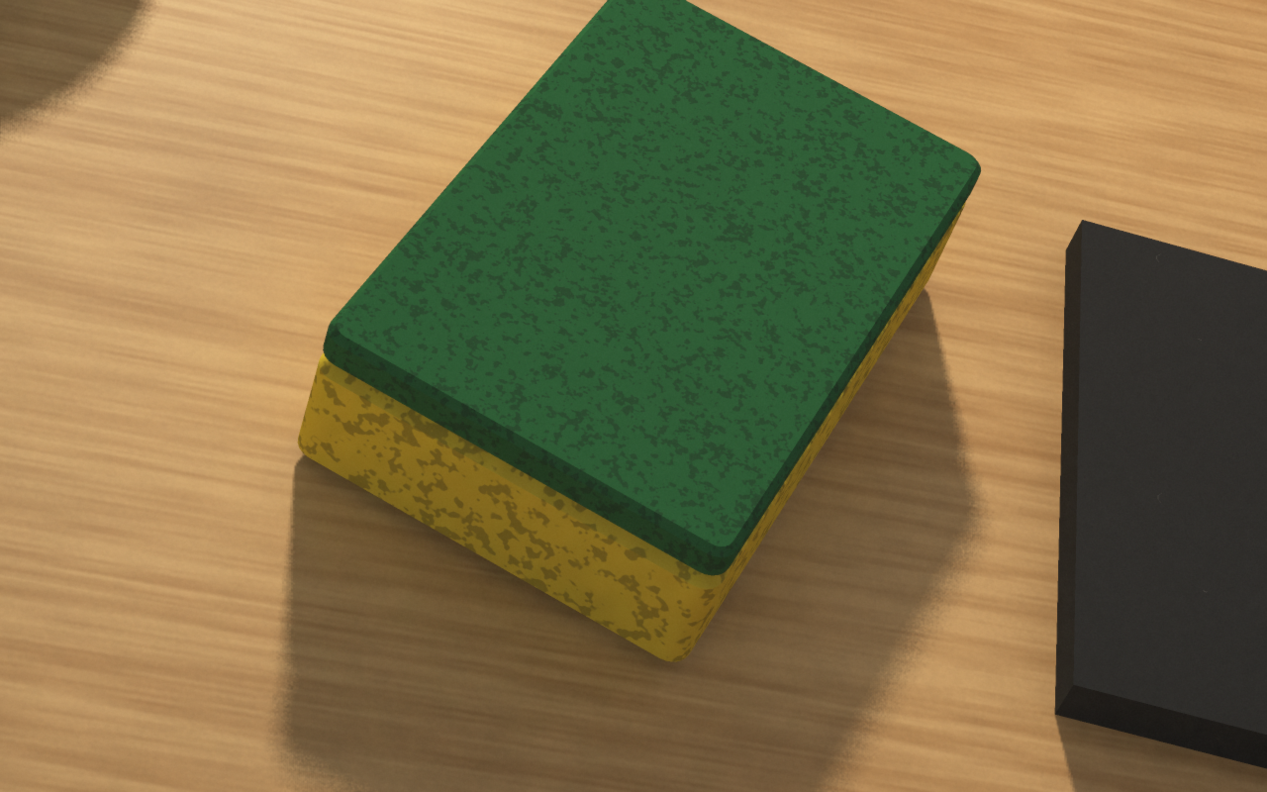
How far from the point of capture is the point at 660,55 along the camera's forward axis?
0.453m

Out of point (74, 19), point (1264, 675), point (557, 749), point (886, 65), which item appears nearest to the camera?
point (557, 749)

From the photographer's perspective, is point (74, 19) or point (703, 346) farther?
point (74, 19)

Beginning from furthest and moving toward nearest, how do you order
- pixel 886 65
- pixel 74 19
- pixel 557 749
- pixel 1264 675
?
pixel 886 65, pixel 74 19, pixel 1264 675, pixel 557 749

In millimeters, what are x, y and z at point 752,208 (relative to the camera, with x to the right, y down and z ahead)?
(17, -27, 437)

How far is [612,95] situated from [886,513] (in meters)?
0.074

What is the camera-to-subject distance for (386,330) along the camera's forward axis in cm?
40.3

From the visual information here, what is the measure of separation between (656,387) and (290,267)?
0.066 meters

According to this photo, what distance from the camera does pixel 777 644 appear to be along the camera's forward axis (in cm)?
42.0

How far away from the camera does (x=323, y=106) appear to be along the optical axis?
467 millimetres

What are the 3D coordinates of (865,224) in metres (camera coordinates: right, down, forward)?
(0.034, -0.025, 0.441)

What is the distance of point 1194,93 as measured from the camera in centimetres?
52.4

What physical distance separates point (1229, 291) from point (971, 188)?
0.178 feet

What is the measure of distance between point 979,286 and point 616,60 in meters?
0.072

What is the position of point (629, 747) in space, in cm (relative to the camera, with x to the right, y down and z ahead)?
(-0.1, 4.7, 40.2)

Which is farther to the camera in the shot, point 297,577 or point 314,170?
point 314,170

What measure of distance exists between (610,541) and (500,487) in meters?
0.017

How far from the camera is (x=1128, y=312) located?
47.2 centimetres

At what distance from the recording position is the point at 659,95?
1.468 feet

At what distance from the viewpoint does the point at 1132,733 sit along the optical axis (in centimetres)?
42.6

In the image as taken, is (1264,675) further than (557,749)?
Yes

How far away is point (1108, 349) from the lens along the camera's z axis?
46.5cm
